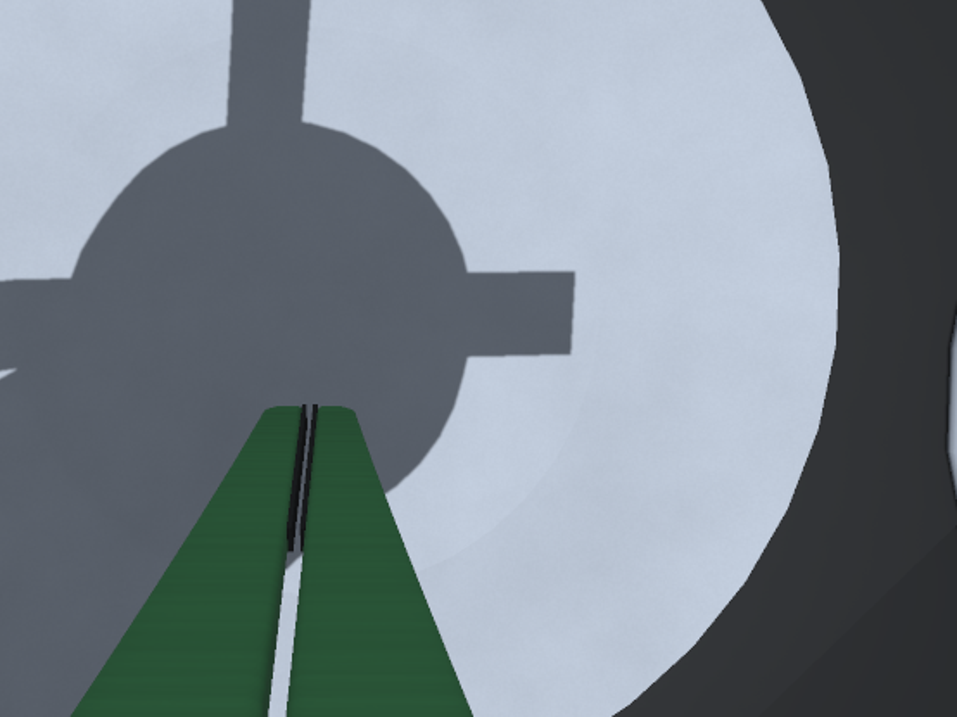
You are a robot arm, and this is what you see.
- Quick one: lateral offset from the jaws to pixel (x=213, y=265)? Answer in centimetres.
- 3.0 centimeters to the left, approximately.
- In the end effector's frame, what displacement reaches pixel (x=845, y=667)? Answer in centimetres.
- Pixel (x=845, y=667) is 15.3 centimeters to the right, 14.4 centimeters down and 5.1 centimeters forward.
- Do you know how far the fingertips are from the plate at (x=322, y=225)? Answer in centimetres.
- I'd put it at 8.0 centimeters.
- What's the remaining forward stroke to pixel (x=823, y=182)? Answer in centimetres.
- About 7.5 centimeters along the axis.
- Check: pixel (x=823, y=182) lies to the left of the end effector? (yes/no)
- no
